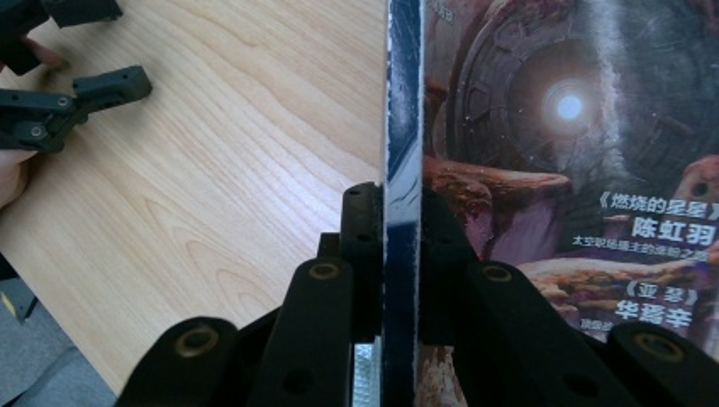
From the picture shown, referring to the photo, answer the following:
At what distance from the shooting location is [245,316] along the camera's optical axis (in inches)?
9.00

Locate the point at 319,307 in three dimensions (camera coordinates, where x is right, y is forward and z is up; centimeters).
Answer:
(-0.7, 6.4, -1.8)

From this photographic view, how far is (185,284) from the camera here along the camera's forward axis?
24.5 centimetres

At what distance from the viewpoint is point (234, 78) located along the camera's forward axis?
0.734 ft

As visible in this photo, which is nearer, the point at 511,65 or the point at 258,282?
the point at 511,65

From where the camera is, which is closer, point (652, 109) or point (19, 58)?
point (652, 109)

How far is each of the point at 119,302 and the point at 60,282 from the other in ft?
0.221

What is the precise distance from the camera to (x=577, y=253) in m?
0.162

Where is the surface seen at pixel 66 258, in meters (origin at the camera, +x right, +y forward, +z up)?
(-0.229, 0.287, -0.042)

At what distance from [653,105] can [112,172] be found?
1.044 feet

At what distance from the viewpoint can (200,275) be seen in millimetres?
240

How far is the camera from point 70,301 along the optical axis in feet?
0.943

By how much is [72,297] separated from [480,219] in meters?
0.311

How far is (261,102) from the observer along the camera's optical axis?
0.715ft

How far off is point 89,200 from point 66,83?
0.298ft

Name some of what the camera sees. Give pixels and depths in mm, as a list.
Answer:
- magazine (543, 128): 163 mm

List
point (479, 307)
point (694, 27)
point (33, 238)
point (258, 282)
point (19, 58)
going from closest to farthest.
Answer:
point (479, 307), point (694, 27), point (258, 282), point (19, 58), point (33, 238)

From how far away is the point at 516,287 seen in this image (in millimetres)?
68
